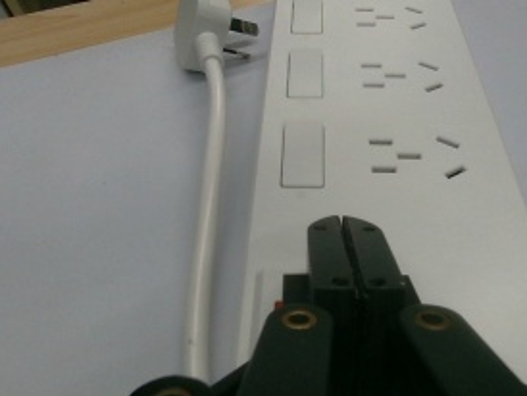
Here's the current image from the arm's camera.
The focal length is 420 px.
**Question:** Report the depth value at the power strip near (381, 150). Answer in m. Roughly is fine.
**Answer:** 0.14 m

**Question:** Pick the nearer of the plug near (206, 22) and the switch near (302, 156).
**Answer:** The switch

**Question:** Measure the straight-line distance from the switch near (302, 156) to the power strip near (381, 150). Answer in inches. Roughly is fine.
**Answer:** 1 in

